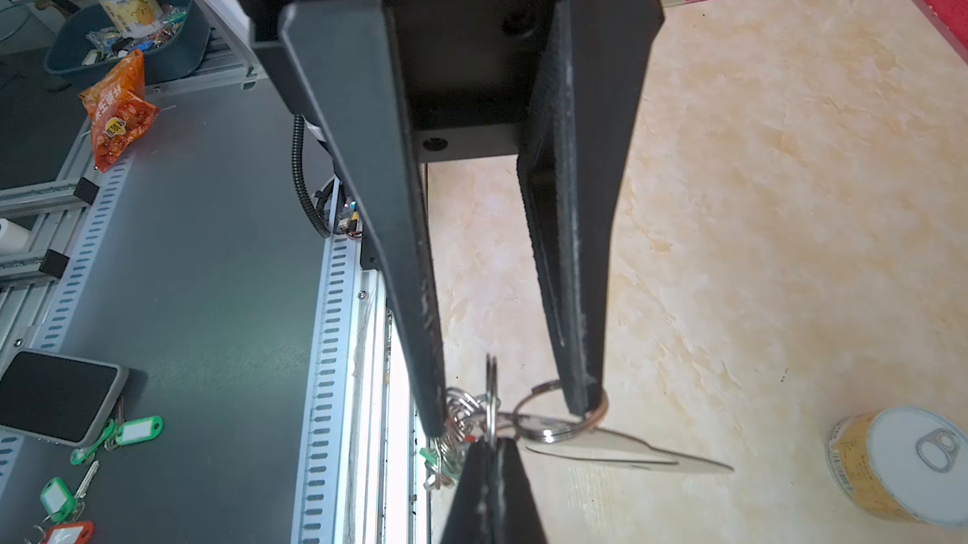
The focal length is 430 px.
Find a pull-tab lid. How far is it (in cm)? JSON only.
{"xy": [910, 466], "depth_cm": 31.7}
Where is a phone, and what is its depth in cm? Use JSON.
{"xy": [52, 396], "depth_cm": 47.9}
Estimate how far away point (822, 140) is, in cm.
52.1
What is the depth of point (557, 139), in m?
0.091
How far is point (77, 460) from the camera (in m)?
0.457
